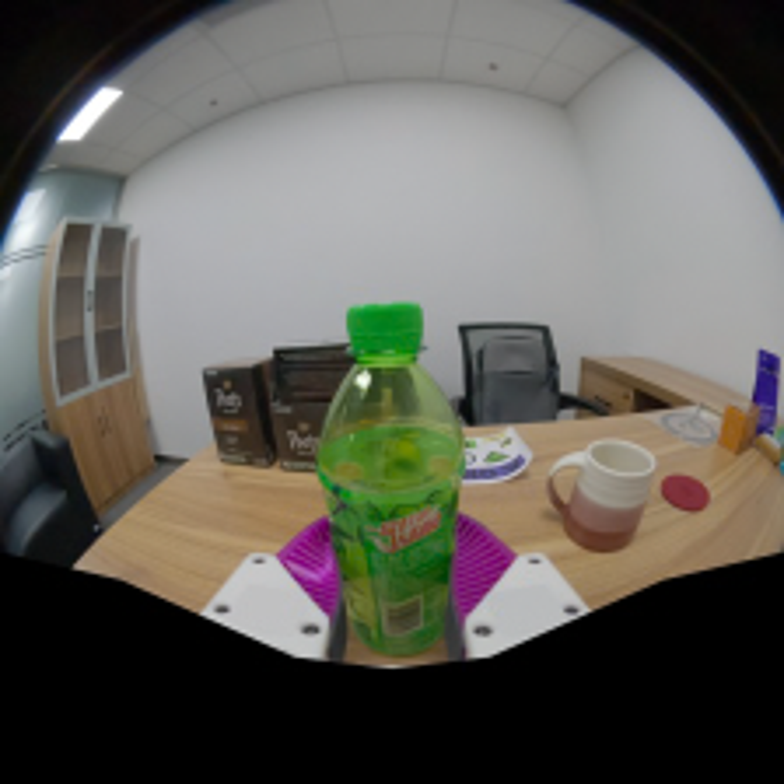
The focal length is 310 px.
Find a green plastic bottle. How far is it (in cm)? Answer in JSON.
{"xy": [390, 491], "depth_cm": 9.0}
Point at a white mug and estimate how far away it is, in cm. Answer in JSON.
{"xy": [603, 484], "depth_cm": 19.2}
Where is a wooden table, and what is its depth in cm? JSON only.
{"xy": [229, 526], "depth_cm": 26.9}
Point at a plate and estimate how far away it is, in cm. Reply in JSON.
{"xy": [488, 456], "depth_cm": 40.0}
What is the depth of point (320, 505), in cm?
31.6
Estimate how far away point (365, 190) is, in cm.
142.8
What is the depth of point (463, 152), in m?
1.334
